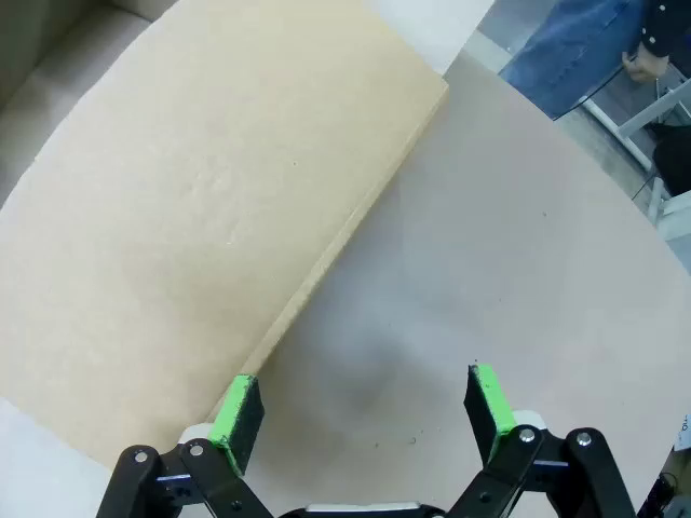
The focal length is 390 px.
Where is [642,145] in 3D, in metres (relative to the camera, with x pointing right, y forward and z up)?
(1.310, 1.352, 0.548)

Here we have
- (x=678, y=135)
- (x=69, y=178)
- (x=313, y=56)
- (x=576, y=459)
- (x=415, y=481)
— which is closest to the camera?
(x=576, y=459)

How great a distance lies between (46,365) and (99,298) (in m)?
0.037

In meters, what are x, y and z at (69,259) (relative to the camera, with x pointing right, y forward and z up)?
(-0.103, 0.118, 0.003)

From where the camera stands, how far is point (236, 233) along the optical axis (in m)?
0.143

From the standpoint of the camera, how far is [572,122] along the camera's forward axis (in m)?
1.294

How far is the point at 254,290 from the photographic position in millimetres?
147

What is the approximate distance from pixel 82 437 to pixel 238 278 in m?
0.094

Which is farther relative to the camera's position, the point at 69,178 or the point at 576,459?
the point at 69,178

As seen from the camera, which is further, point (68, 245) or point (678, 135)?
point (678, 135)

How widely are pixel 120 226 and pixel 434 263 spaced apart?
0.209m

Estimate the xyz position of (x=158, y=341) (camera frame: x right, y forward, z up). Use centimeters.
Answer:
(-7.2, 13.3, -2.8)

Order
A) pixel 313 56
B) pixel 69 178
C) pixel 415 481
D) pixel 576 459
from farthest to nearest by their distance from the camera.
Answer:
1. pixel 415 481
2. pixel 313 56
3. pixel 69 178
4. pixel 576 459

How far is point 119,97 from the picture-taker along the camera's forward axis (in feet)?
0.397

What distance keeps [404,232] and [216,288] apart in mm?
166

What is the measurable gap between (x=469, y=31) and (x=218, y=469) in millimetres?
229

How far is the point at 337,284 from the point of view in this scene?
0.265 metres

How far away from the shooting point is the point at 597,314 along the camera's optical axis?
29.1 centimetres

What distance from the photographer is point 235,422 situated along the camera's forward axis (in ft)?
0.349

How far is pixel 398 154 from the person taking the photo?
0.169 m

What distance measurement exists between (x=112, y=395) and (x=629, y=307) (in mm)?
390

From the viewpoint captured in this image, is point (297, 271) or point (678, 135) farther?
point (678, 135)

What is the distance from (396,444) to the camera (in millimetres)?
253
